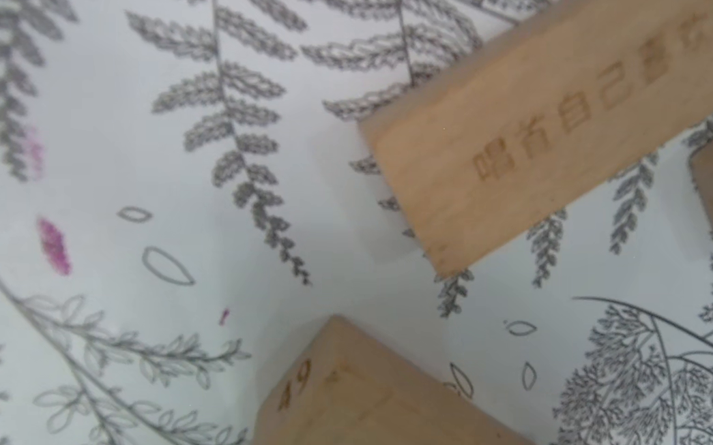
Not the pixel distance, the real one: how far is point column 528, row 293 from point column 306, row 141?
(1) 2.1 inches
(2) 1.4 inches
(1) 2.1 inches
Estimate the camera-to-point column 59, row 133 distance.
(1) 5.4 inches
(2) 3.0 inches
(2) 3.0 inches
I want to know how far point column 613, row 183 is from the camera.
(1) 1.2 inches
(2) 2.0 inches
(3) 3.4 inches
(3) 3.4 inches
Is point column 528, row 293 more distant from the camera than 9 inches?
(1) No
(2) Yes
(1) No
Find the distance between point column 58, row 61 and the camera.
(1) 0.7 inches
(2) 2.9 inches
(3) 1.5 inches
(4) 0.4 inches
(2) 2.9 inches
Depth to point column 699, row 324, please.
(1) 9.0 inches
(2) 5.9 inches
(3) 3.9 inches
(3) 3.9 inches
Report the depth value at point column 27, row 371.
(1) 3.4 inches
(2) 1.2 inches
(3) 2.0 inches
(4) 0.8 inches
(1) 3.4 inches
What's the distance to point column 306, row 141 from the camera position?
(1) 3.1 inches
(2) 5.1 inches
(1) 3.1 inches
